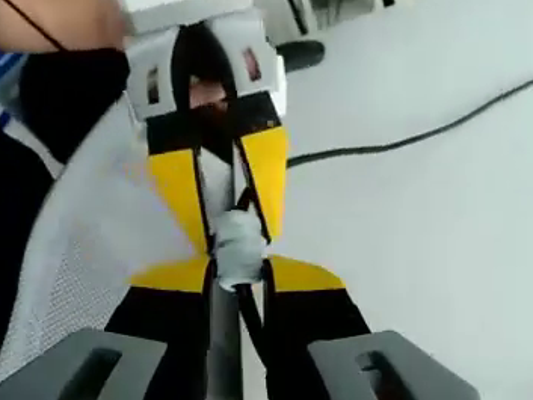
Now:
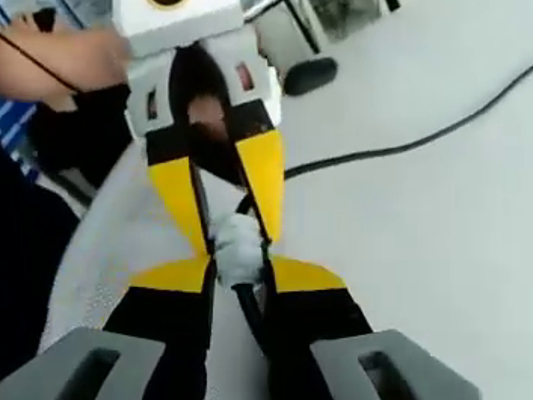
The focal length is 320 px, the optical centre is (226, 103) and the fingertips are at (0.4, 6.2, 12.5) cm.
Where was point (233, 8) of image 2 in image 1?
out of view
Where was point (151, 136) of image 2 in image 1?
[152, 122]
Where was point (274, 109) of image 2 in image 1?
[280, 102]
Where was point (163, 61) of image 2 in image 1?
[166, 39]
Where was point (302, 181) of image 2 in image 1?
[294, 174]
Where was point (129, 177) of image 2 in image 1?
[109, 138]
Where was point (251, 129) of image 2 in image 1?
[257, 123]
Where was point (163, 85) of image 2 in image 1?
[165, 65]
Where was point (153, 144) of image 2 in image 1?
[153, 130]
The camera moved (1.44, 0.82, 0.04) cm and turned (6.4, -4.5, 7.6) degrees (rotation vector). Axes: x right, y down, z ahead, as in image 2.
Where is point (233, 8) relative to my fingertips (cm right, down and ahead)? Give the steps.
Match in image 1: out of view, so can't triangulate
Depth ≈ 17.2 cm
Right of the camera ≈ 0.4 cm
Down from the camera ≈ -5.3 cm
Offset = (right, down, depth) − fingertips = (0.4, -5.3, 17.2) − (0.4, 6.2, 12.5) = (0.0, -11.5, 4.7) cm
If I closed now, would that point be between the fingertips? no
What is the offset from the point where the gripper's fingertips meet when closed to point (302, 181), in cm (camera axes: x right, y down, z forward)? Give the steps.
Match in image 1: (294, 174)
Lens distortion: too large to triangulate
Depth ≈ 36.3 cm
Right of the camera ≈ 9.0 cm
Down from the camera ≈ 9.3 cm
Offset = (right, down, depth) − fingertips = (9.0, 9.3, 36.3) − (0.4, 6.2, 12.5) = (8.6, 3.1, 23.8) cm
If I closed now, would that point be between the fingertips? no
